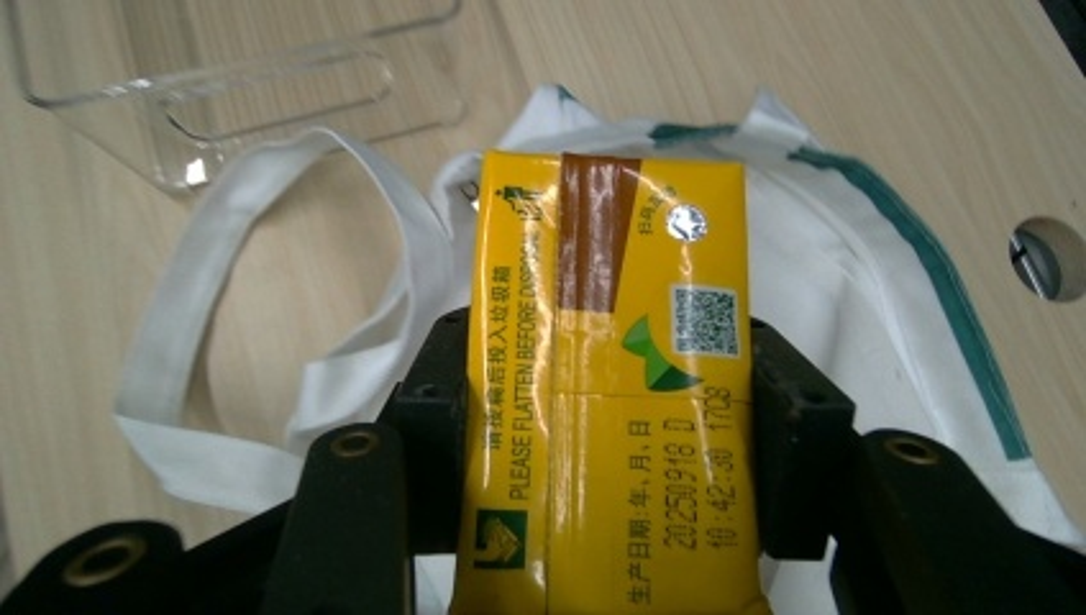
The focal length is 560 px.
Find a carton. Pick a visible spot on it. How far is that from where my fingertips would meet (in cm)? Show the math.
Where the fingertips would meet: at (586, 350), depth ≈ 11.2 cm
Carton: at (610, 385), depth ≈ 8.0 cm
Forward = object depth - fingertip depth = 8.0 - 11.2 = -3.2 cm
Right of the fingertips ≈ 0.1 cm
Down from the fingertips ≈ 0.3 cm
Distance = √(forward² + right² + down²) = √((-3.2)² + 0.1² + 0.3²) = 3.2 cm
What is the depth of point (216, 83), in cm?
20.6
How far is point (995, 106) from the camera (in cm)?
31.3
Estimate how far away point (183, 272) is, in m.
0.244
